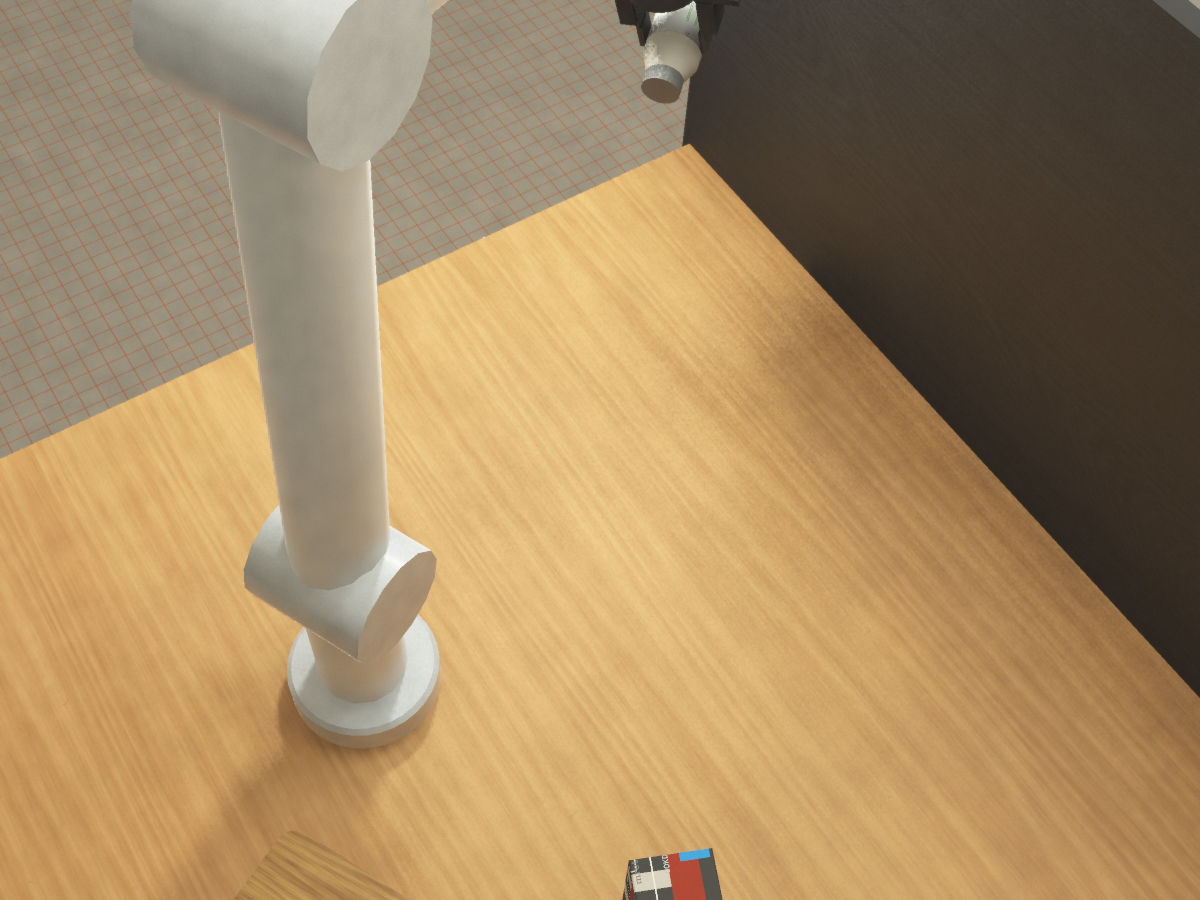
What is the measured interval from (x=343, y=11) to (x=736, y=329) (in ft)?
2.73

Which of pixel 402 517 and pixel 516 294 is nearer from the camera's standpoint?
pixel 402 517

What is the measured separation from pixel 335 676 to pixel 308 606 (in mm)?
129

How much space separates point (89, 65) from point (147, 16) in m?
2.34

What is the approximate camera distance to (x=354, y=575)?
38.90 inches

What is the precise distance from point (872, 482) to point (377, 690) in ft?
1.59

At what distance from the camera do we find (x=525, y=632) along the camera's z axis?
48.44 inches

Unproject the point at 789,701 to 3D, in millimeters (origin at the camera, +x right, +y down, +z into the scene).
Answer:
(157, 208, 1205)

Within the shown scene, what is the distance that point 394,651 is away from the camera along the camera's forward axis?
111.8 cm

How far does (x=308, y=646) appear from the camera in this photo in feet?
3.87

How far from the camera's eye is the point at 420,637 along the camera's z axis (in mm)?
1186

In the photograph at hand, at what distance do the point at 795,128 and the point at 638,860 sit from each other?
2.462 ft

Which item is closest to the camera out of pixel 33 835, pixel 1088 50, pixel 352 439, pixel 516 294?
pixel 352 439

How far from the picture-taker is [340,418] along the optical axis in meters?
0.85

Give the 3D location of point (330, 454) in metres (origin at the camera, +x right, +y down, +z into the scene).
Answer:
(-0.162, 0.003, 0.877)

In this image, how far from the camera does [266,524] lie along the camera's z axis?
1015 millimetres

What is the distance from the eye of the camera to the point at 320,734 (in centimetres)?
116.4

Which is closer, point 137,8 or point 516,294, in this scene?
point 137,8

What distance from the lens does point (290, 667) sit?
116.9 cm

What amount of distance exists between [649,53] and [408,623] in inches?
18.23

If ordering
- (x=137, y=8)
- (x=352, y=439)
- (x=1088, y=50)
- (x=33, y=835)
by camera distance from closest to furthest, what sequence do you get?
(x=137, y=8), (x=352, y=439), (x=1088, y=50), (x=33, y=835)

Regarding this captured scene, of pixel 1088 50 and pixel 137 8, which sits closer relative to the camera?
pixel 137 8

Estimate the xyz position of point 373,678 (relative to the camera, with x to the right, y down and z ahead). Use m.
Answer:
(-0.174, 0.176, 1.122)
